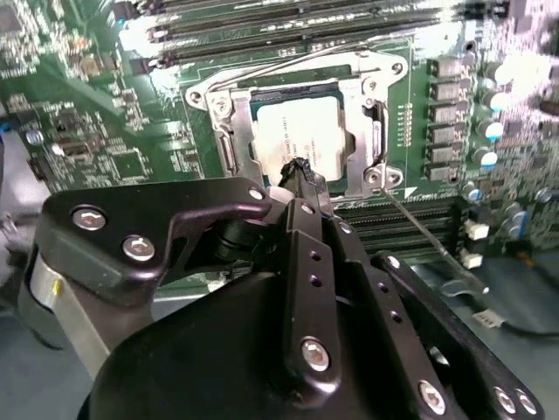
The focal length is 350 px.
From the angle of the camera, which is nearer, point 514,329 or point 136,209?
point 136,209

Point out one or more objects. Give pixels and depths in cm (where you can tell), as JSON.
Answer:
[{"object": "thin lever", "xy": [428, 236]}, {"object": "cpu", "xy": [301, 130], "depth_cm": 16.5}]

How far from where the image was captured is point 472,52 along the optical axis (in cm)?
15.4

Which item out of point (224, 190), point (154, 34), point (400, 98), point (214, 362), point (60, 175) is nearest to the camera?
point (214, 362)

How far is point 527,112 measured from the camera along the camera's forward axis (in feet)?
0.550

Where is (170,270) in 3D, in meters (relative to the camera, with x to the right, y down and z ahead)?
(-0.029, 0.017, 0.094)

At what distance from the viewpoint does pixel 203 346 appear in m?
0.063

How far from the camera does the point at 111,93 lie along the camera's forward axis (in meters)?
0.166

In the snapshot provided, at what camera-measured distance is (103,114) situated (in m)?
0.171

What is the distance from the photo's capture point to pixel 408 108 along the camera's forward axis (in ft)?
0.548

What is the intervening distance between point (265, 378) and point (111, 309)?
0.034m

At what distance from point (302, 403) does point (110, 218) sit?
0.176 ft

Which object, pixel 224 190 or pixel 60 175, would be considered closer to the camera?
pixel 224 190

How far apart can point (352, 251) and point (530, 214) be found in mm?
149

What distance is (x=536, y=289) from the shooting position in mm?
189

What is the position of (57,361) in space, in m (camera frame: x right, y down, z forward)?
(-0.126, 0.088, 0.195)

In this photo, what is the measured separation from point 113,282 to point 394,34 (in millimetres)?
147

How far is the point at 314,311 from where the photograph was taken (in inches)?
2.89
